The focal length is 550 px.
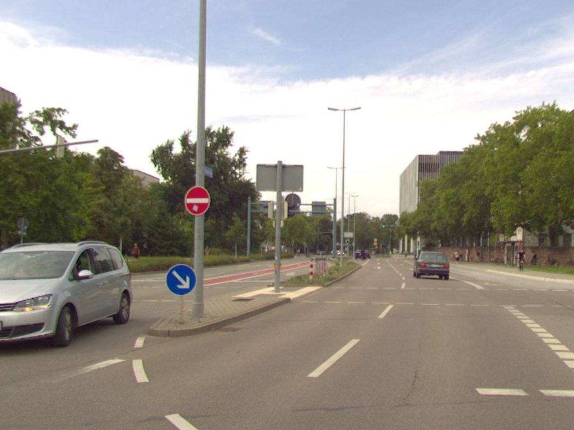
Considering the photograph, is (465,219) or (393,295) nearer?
(393,295)

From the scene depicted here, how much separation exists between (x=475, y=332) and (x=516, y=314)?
11.2ft

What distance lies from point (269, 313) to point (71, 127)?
35.4 m

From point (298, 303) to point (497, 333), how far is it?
22.3ft

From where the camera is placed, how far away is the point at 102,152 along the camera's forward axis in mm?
57572

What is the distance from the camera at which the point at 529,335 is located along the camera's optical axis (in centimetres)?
918

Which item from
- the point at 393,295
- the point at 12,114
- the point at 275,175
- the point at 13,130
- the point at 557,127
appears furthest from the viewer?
the point at 557,127

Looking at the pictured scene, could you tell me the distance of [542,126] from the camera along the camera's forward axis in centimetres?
5938

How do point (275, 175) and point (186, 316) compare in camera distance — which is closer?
point (186, 316)

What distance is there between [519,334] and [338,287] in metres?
12.7

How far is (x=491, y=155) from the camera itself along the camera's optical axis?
70.1 metres

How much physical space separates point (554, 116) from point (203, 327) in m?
63.1

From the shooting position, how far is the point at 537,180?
2086 inches

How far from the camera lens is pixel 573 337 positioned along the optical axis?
8.89 m

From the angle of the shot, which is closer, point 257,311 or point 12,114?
point 257,311

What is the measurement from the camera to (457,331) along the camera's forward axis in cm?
979

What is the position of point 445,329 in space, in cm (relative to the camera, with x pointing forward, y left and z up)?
(1013, -297, -209)

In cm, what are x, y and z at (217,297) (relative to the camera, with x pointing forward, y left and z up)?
(1666, 206, -241)

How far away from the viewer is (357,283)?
79.9 ft

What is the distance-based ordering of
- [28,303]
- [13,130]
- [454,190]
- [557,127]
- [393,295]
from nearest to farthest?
[28,303] → [393,295] → [13,130] → [557,127] → [454,190]

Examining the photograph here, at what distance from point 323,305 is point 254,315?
9.36ft

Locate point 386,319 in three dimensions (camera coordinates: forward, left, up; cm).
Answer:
(1179, -216, -220)

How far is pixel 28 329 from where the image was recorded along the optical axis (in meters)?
8.75
